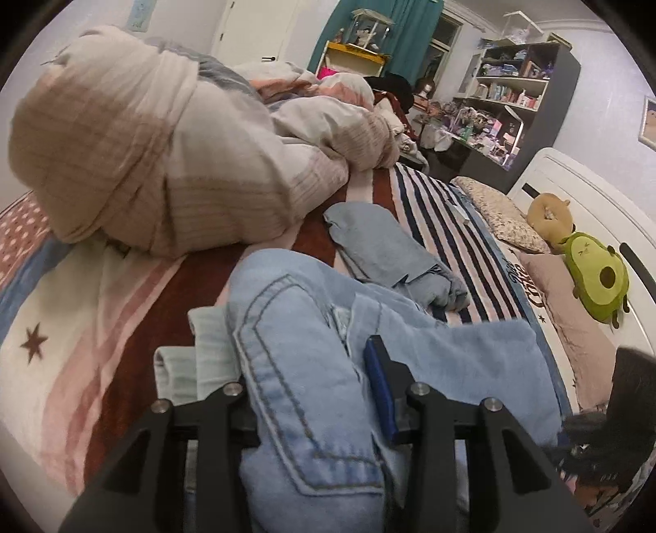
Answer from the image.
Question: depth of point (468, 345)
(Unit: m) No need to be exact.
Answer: 0.15 meters

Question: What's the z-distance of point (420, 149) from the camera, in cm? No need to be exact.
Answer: 198 centimeters

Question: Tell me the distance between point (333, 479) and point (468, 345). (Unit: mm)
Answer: 132 millimeters

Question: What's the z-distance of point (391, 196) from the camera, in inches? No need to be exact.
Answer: 30 inches

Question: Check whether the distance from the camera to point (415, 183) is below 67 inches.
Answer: Yes

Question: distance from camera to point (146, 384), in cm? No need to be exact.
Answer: 18 centimeters

